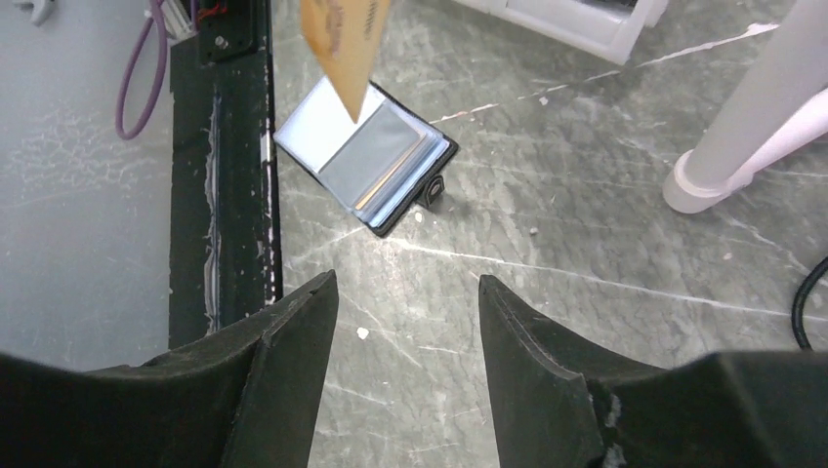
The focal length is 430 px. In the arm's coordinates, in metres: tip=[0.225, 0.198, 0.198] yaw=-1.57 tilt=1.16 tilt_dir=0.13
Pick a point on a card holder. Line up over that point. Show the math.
Card holder: pixel (375, 160)
Spot straight below the gripper: (484, 319)
Error right in the image ≈ -0.085 m
Error up in the image ≈ 0.134 m
Image right, in the arm's axes = (cos(yaw), sin(yaw)) = (cos(-1.57), sin(-1.57)) = (0.001, -1.000)
Image up, in the arm's axes = (-sin(yaw), cos(yaw)) = (1.000, 0.001)
Move = error right * image right + error up * image up = -0.085 * (0.001, -1.000) + 0.134 * (1.000, 0.001) = (0.134, 0.085) m
Target = tip + move = (0.225, 0.198) + (0.134, 0.085) = (0.359, 0.283) m
Length of the move = sqrt(0.134^2 + 0.085^2) = 0.159 m
Lined up already (within 0.02 m)? 0.159 >= 0.02, so no
